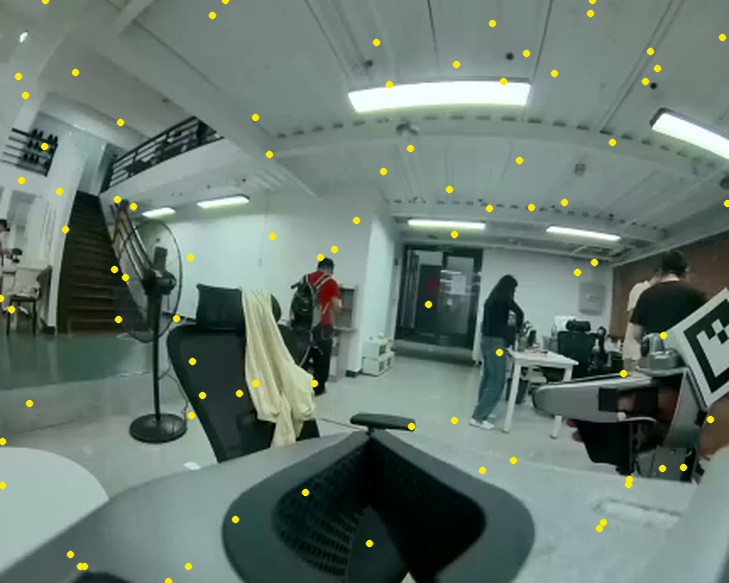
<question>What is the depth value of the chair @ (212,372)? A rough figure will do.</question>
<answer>roughly 2 feet</answer>
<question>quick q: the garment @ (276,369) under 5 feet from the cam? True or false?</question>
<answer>true</answer>
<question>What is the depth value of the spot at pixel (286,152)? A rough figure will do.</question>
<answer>roughly 9 feet</answer>
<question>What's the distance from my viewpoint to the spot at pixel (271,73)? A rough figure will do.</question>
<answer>roughly 6 feet</answer>
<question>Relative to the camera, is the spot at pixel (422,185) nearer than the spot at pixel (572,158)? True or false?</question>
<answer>false</answer>
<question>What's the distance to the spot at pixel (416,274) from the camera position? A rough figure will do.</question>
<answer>roughly 17 feet</answer>
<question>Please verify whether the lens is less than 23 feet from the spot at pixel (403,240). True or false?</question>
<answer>true</answer>
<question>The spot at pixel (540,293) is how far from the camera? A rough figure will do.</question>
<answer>roughly 16 feet</answer>
